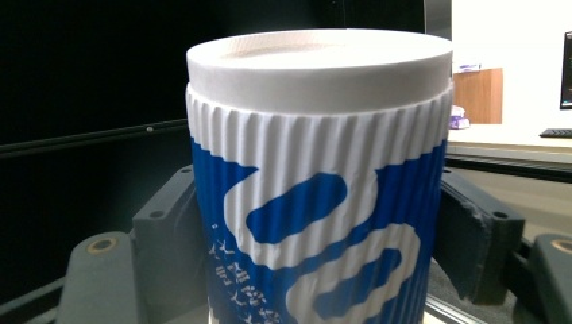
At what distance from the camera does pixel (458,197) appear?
In this image, the depth of pixel (458,197) is roughly 7.5cm.
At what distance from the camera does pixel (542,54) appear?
In this image, the depth of pixel (542,54) is roughly 328.3cm.
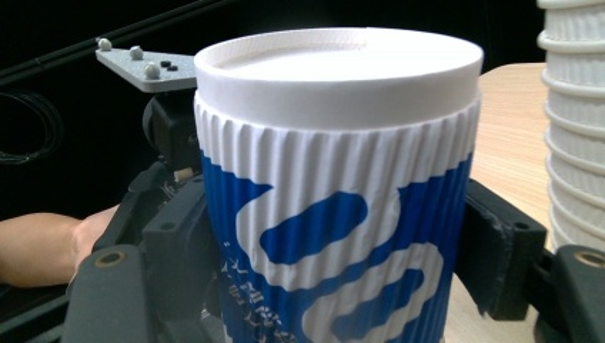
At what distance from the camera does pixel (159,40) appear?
In this image, the depth of pixel (159,40) is roughly 103.8cm.
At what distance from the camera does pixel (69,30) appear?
In this image, the depth of pixel (69,30) is roughly 95.2cm.
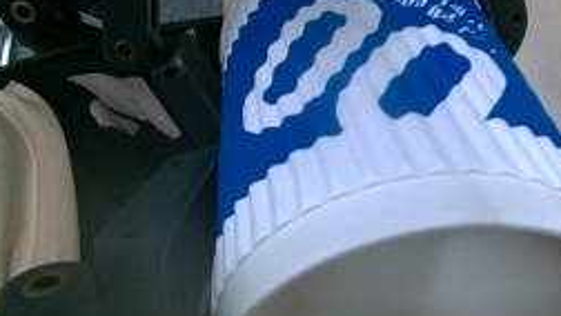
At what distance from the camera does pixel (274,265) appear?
In this image, the depth of pixel (274,265) is roughly 5.1cm.
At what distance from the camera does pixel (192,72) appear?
In this image, the depth of pixel (192,72) is roughly 12.2cm.
